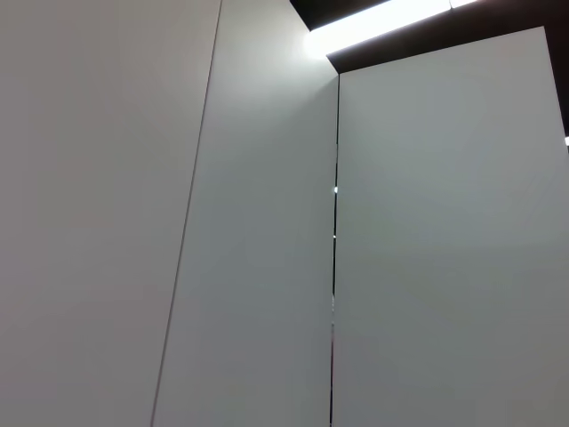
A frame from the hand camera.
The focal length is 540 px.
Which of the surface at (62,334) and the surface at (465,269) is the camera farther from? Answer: the surface at (465,269)
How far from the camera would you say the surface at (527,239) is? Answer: 81.9cm
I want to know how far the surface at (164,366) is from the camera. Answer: 54.9cm
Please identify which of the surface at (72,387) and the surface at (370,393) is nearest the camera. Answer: the surface at (72,387)
